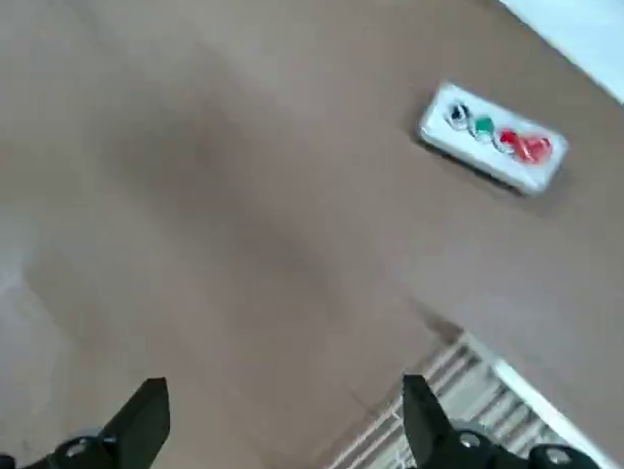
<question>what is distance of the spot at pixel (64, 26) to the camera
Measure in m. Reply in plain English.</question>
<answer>The spot at pixel (64, 26) sits 0.713 m from the camera.</answer>
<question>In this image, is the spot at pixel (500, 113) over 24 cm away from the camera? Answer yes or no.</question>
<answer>Yes.</answer>
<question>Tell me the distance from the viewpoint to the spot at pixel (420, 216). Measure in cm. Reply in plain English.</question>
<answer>Relative to the camera, the spot at pixel (420, 216) sits at a depth of 58.5 cm.</answer>
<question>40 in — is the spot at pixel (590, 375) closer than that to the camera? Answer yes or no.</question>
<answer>Yes.</answer>
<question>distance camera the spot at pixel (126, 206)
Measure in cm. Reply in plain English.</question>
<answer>The spot at pixel (126, 206) lies at roughly 66.5 cm from the camera.</answer>
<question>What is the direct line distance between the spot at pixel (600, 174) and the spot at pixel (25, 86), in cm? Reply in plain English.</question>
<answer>In the real scene, the spot at pixel (600, 174) and the spot at pixel (25, 86) are separated by 95.3 cm, point to point.</answer>
